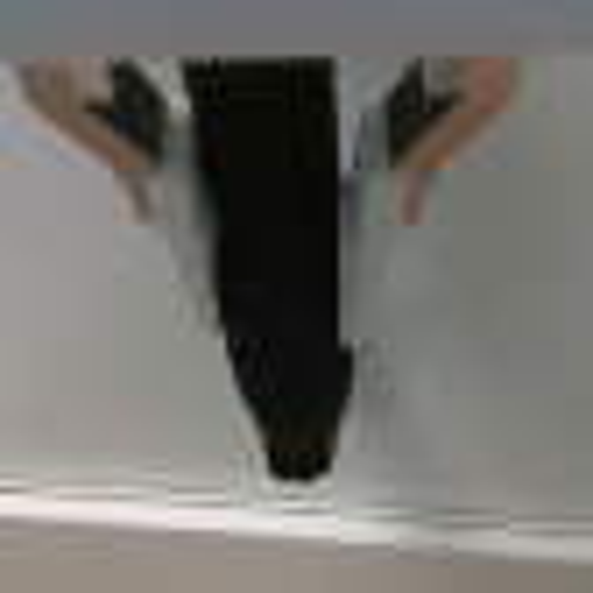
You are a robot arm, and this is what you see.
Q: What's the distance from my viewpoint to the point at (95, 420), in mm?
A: 308 mm.
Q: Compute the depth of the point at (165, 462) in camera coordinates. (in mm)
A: 316 mm.
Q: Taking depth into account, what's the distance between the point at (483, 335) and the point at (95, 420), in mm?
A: 160 mm.
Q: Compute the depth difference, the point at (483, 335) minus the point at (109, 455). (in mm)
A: -51 mm.
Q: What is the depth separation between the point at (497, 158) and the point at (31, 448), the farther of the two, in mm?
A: 93 mm.
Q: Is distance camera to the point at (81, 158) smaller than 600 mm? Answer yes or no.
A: Yes.
